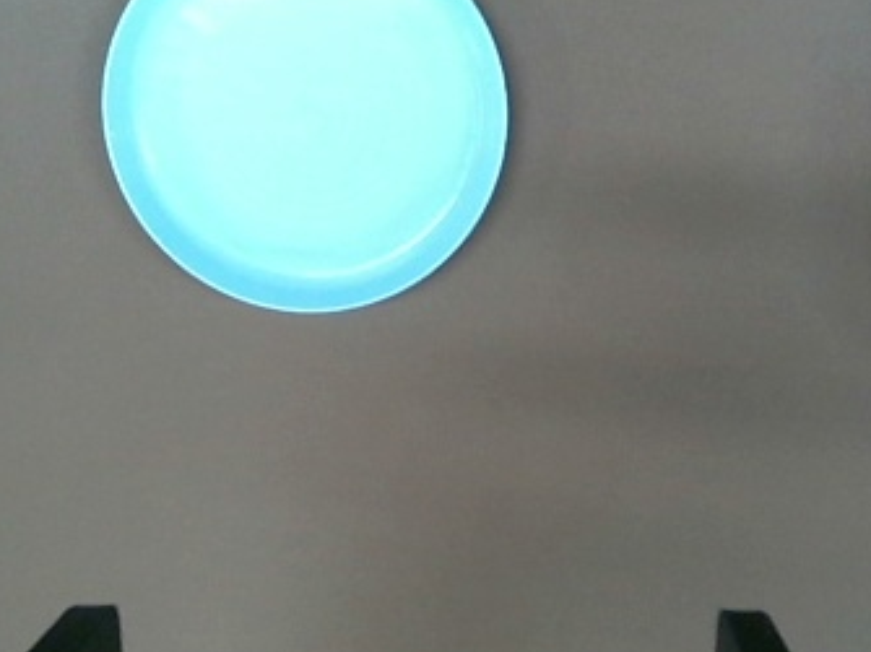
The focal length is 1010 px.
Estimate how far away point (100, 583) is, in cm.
53.5
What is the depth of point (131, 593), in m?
0.54
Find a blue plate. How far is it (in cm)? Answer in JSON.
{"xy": [308, 100], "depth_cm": 47.2}
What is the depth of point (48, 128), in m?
0.47
